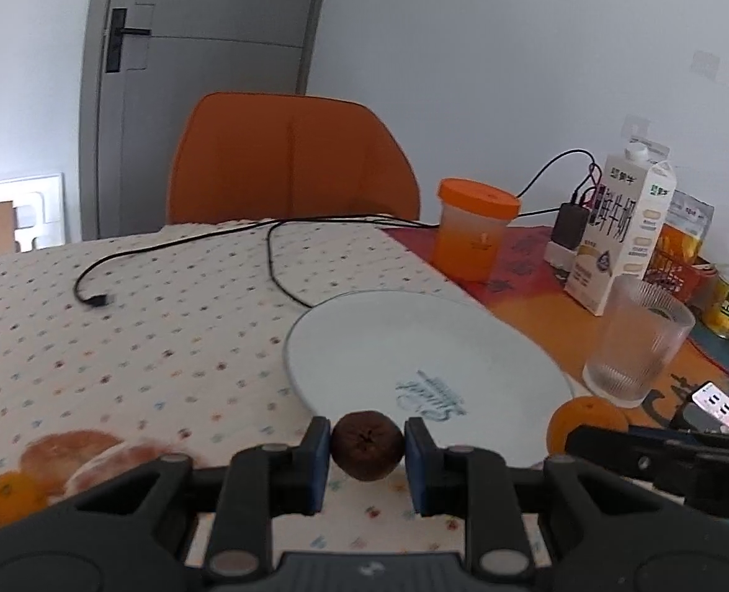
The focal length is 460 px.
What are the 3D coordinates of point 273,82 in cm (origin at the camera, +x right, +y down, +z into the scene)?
(-36.3, -85.2, 168.0)

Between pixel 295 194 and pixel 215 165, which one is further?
pixel 295 194

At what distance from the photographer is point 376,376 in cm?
34.4

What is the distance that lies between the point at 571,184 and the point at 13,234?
5.713 feet

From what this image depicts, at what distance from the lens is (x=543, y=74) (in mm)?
898

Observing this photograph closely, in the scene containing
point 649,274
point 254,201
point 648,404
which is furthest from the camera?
point 254,201

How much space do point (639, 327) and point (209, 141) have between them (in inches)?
26.09

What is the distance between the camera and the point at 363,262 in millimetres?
548

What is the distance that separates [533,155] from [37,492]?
1053 millimetres

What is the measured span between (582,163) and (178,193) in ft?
2.552

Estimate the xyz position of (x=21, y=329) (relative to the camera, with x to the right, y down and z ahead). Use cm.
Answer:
(-29.5, 2.4, 31.6)

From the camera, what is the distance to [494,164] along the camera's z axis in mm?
1070

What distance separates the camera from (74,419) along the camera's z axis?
25.0 centimetres

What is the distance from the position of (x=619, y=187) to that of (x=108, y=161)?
63.47 inches

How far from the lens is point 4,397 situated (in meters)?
0.247

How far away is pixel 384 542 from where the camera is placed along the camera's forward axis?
0.223 m

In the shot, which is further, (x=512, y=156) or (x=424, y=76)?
(x=424, y=76)

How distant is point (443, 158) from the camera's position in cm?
120.9

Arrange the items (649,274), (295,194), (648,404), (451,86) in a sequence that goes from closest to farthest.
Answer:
(648,404) → (649,274) → (295,194) → (451,86)

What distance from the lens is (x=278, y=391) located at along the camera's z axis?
320mm

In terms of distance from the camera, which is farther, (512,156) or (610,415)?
(512,156)

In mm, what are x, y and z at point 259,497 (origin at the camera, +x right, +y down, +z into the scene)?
(-20, 37, 78)

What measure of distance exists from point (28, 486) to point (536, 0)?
118.5 cm
